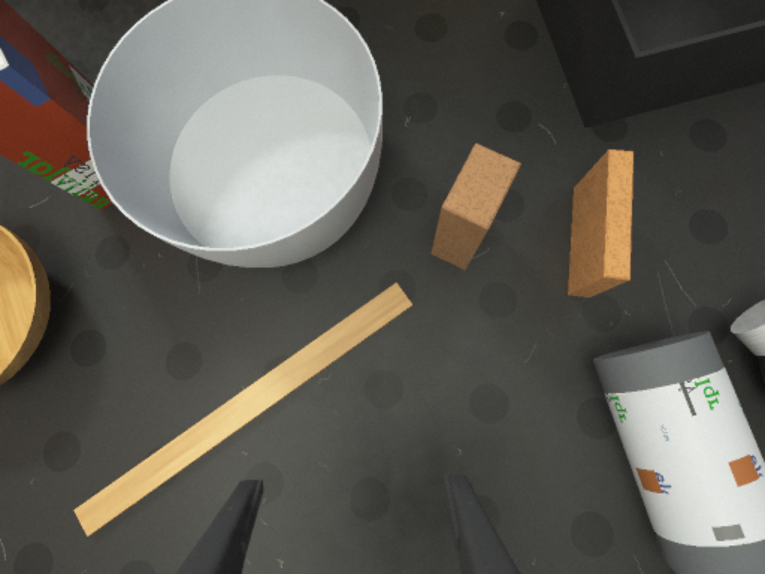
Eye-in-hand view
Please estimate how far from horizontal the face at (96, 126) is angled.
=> 87°
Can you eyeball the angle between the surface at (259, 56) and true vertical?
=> 11°
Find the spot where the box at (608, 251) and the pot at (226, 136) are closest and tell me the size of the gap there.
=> 10.1 centimeters
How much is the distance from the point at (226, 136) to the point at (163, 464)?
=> 17.3 centimeters
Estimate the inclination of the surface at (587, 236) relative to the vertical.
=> 0°
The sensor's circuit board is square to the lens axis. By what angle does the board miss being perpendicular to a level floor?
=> 78°
